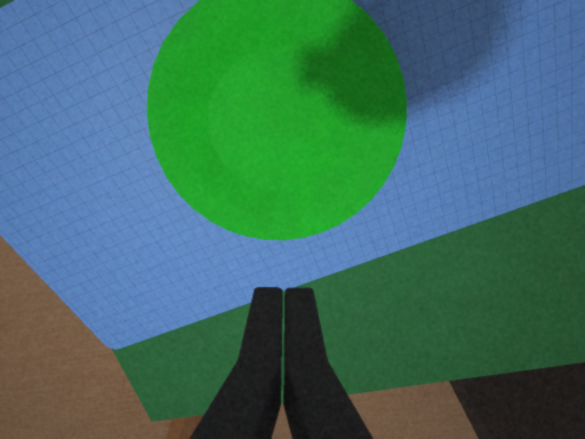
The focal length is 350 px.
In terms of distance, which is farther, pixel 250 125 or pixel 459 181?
pixel 459 181

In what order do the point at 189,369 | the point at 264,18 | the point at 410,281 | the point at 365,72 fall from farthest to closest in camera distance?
the point at 189,369, the point at 410,281, the point at 365,72, the point at 264,18

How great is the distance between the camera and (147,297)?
427 millimetres

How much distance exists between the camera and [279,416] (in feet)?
5.78

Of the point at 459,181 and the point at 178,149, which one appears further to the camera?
the point at 459,181

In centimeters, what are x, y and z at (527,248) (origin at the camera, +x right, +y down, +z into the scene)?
(28.8, 3.6, 42.5)

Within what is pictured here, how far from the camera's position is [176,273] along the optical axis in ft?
1.35

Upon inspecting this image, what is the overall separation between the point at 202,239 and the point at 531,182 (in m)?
0.37

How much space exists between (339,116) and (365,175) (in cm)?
6.4

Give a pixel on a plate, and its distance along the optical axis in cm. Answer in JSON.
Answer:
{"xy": [277, 113], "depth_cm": 32.8}

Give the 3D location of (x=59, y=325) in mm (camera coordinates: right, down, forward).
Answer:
(-941, 428, 1404)

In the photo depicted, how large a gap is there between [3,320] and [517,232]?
5.754 ft

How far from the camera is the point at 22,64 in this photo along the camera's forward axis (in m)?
0.30

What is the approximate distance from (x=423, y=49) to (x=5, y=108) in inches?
15.10

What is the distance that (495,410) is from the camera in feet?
4.34

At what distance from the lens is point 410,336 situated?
1.593 feet

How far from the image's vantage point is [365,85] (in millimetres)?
314

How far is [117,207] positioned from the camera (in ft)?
1.21
